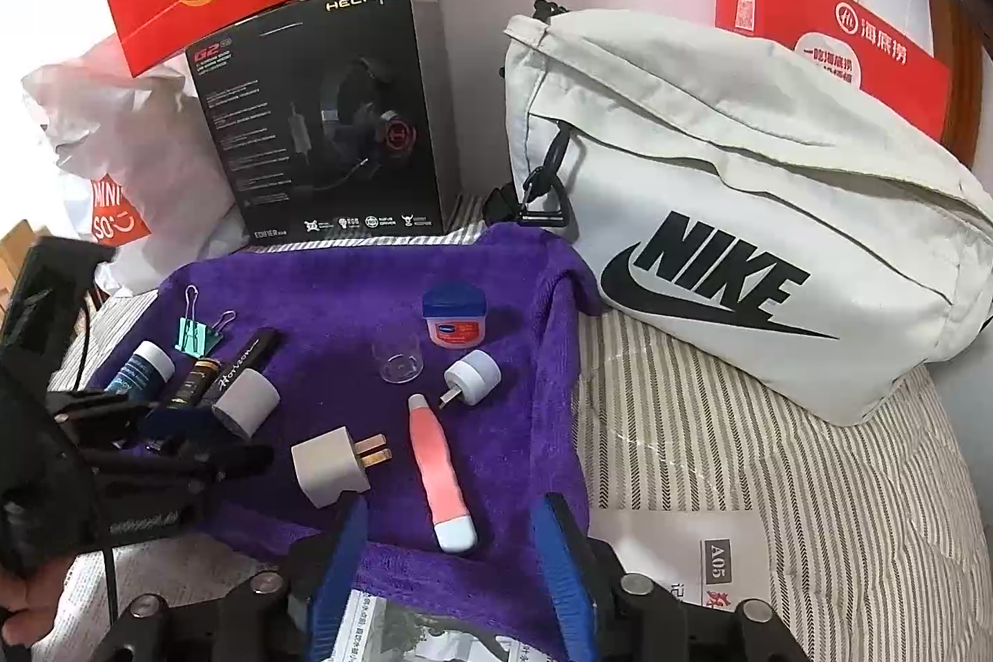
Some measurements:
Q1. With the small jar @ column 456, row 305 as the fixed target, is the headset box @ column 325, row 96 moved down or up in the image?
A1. Down

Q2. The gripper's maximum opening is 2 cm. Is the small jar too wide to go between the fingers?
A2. Yes

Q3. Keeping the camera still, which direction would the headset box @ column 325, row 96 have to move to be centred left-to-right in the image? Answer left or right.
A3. Right

